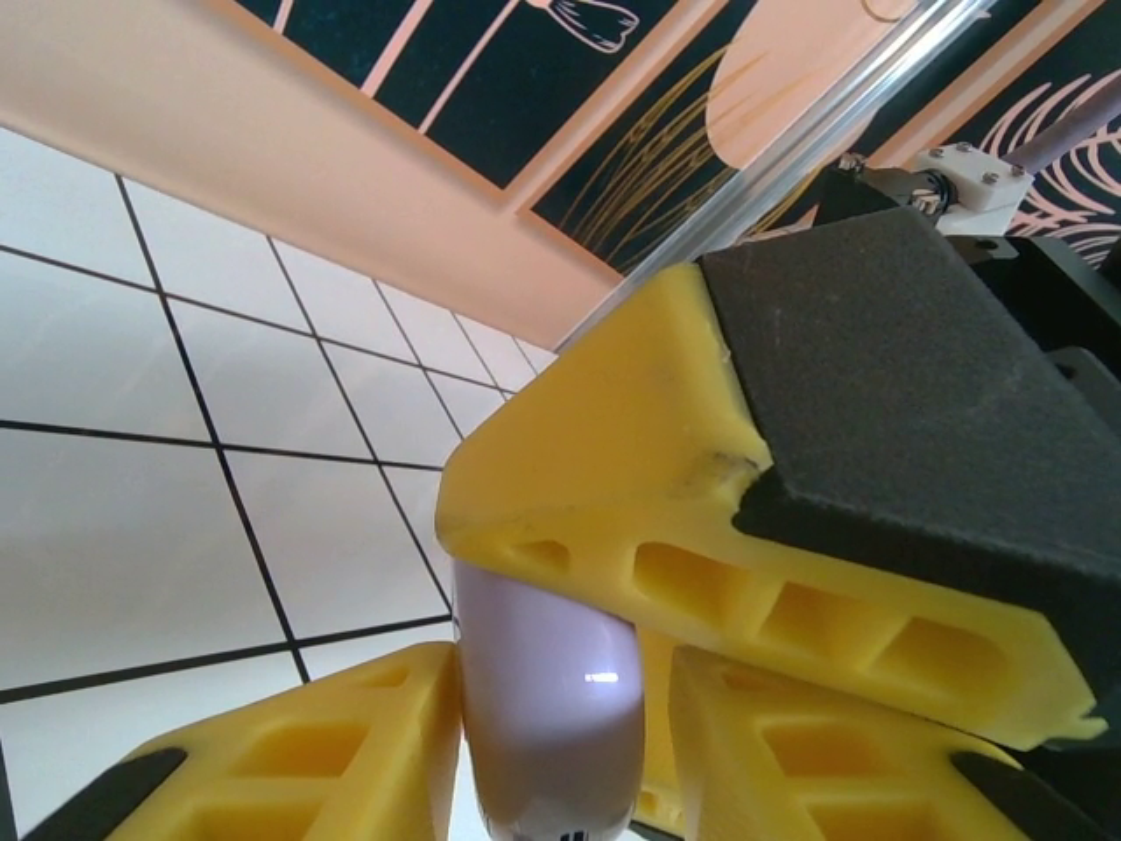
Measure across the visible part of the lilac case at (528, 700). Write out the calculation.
Real size ≈ 2.0 cm
Endpoints: (464, 706), (644, 691)
Size in pixels = √((644 − 464)² + (706 − 691)²) = 181 px
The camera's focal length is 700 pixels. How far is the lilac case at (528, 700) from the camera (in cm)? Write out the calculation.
Depth = focal length × real size ÷ size in pixels = 700 × 2.0 ÷ 181 = 7.7 cm
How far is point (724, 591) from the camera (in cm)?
6.9
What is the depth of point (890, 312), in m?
0.07
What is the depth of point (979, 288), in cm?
7.4
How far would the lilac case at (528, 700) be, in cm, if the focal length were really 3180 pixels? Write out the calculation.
Depth = focal length × real size ÷ size in pixels = 3180 × 2.0 ÷ 181 = 35.1 cm
